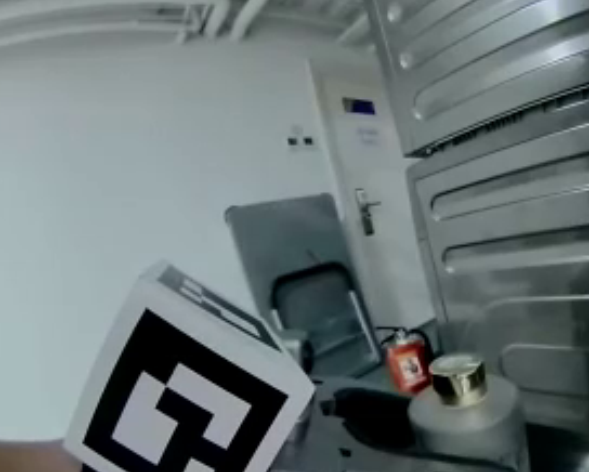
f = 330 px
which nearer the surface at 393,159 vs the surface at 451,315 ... the surface at 451,315
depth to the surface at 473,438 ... 11.2 cm
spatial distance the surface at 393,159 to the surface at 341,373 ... 160.6 cm
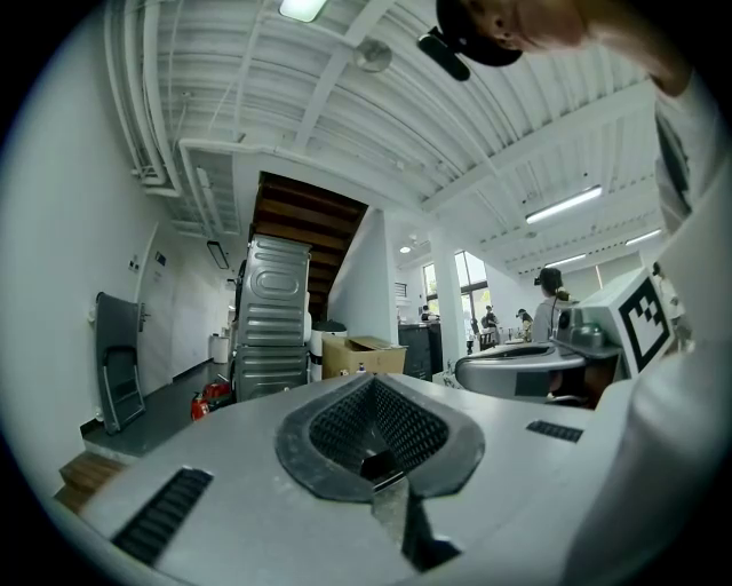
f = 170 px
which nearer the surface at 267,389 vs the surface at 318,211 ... the surface at 267,389
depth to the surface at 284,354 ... 110.4 cm
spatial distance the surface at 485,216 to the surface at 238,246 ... 409.4 cm
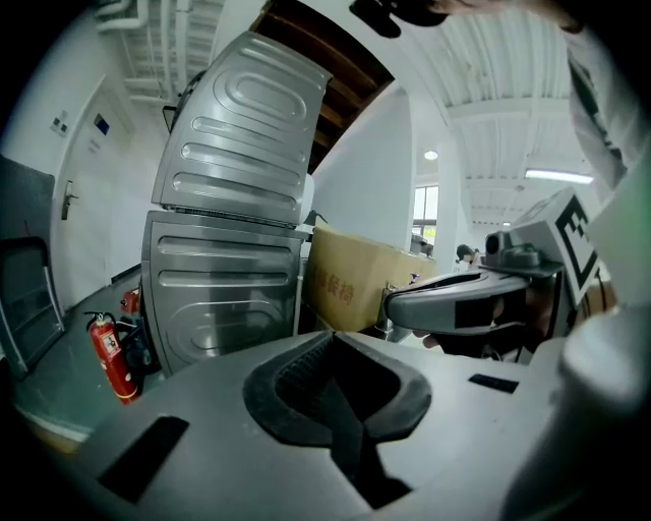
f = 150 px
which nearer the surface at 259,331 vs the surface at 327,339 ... the surface at 327,339
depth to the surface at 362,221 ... 126.5 cm
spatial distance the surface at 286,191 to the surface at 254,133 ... 21.8 cm
